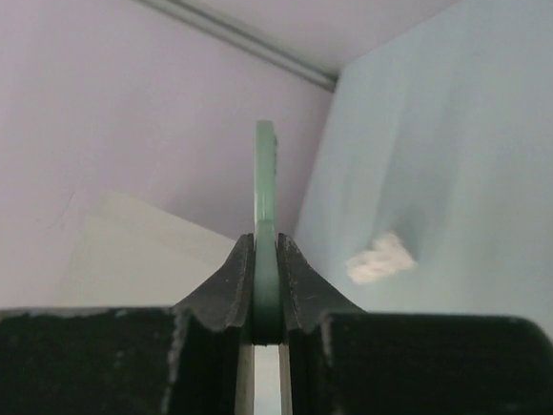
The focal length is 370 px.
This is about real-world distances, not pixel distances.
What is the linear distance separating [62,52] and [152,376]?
0.593m

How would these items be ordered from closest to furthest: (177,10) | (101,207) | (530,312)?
(530,312) < (101,207) < (177,10)

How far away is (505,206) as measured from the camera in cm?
29.4

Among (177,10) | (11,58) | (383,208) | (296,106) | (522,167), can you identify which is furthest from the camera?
(296,106)

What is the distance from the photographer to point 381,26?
46.8 cm

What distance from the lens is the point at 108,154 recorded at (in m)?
0.529

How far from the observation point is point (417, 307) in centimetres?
34.5

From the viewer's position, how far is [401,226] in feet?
1.303

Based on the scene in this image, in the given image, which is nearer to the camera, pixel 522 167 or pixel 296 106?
pixel 522 167

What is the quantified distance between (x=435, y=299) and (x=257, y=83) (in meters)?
0.440

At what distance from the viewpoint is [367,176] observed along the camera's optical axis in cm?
48.3

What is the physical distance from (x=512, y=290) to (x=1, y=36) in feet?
2.079

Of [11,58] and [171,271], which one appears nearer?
[171,271]

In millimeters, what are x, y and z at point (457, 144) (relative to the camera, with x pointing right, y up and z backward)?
(173, 61, -358)

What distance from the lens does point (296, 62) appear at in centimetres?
61.7

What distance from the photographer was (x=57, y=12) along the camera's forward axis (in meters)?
0.492

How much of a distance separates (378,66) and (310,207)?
0.774 feet

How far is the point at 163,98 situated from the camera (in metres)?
0.556

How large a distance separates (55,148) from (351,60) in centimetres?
45.5

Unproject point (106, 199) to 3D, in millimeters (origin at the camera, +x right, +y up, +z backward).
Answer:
(-173, 9, -370)

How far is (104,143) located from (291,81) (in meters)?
0.320

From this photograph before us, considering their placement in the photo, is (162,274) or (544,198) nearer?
(544,198)

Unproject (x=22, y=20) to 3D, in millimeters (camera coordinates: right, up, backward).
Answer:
(-340, 249, -477)
